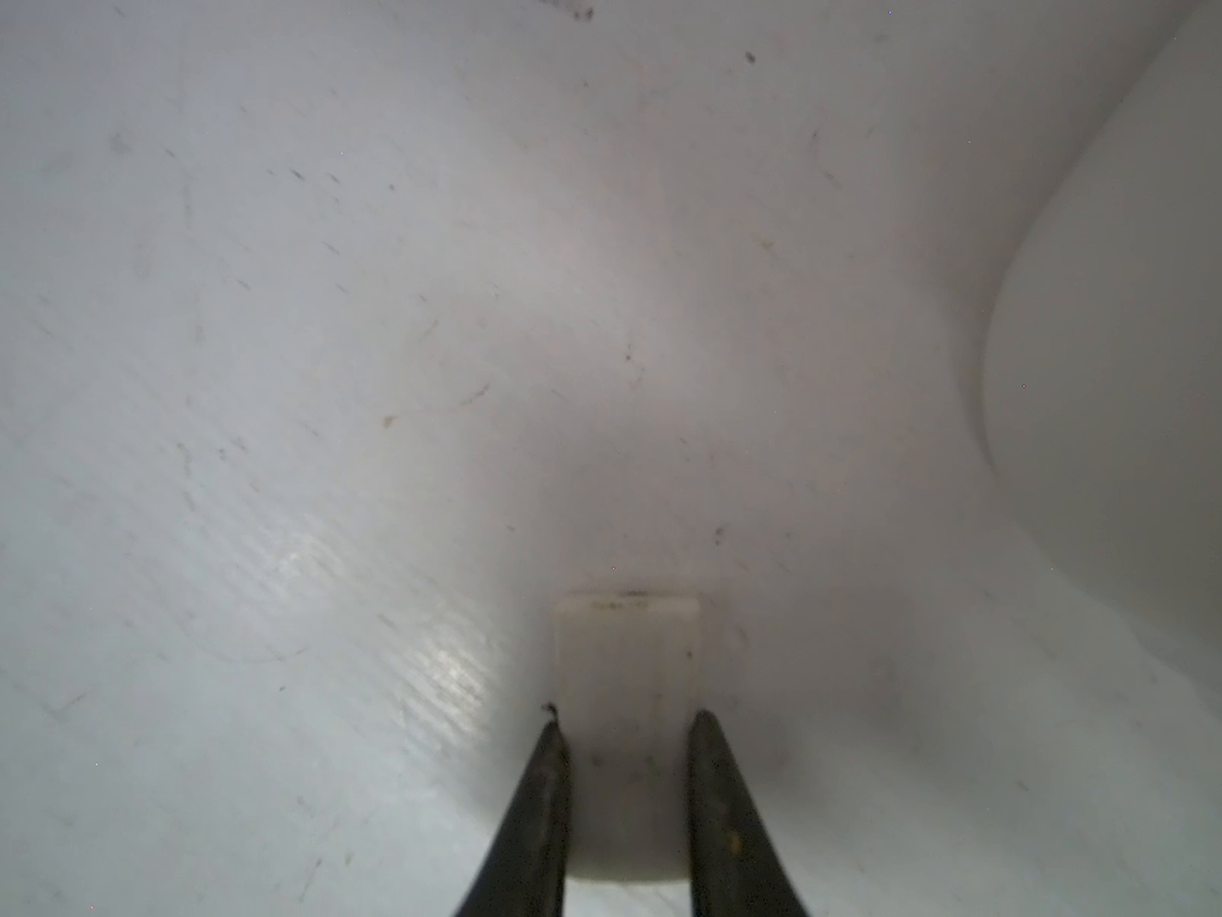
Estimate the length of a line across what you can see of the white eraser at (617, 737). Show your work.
Real size: about 2.1 cm
Opposite edges: (565, 737), (686, 737)
Apparent size = 686 - 565 = 121 px
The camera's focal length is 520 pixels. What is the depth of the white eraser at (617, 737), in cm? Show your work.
Depth = focal length * real size / apparent size = 520 * 2.1 / 121 = 9.0 cm
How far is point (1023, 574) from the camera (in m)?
0.093
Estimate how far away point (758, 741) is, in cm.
9.5
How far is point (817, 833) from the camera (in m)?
0.097
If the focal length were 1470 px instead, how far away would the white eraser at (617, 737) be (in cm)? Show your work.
Depth = focal length * real size / apparent size = 1470 * 2.1 / 121 = 25.5 cm
